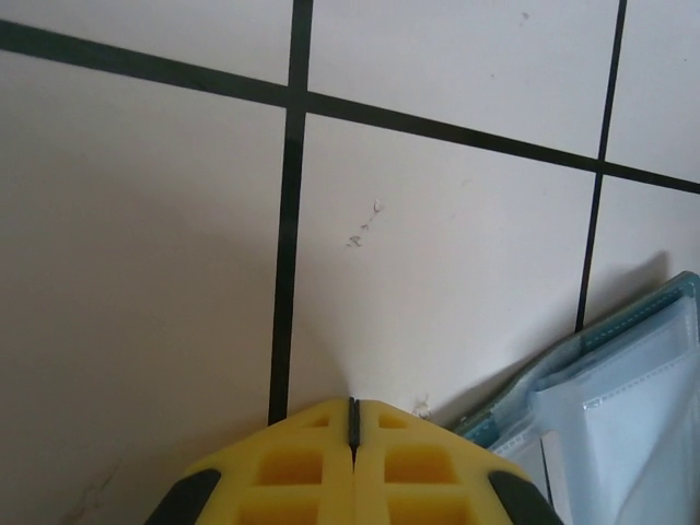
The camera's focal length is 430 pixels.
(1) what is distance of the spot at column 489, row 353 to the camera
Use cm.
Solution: 11.6 cm from the camera.
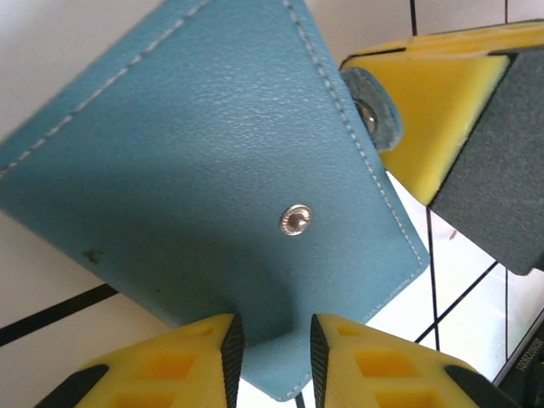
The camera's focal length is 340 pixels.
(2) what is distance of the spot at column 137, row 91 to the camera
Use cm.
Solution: 6.2 cm from the camera.
